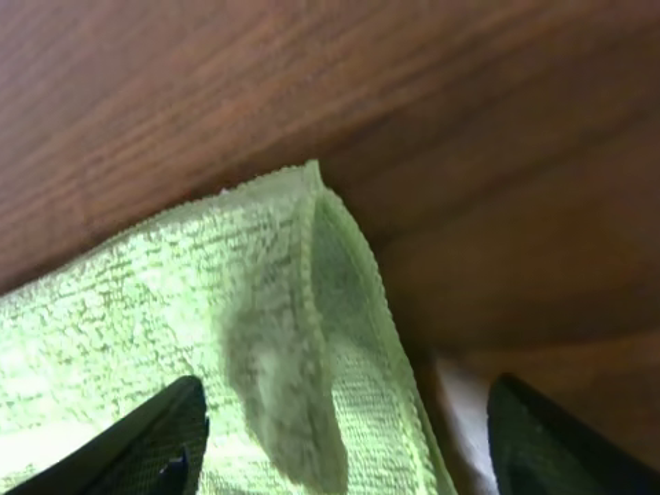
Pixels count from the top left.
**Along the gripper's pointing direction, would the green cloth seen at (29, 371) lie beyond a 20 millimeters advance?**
yes

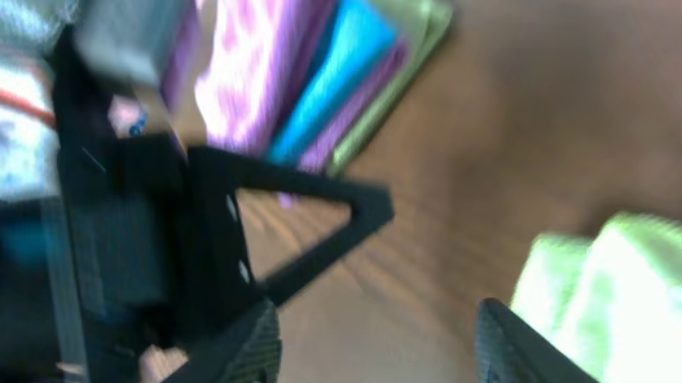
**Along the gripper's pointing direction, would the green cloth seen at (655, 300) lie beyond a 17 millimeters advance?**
yes

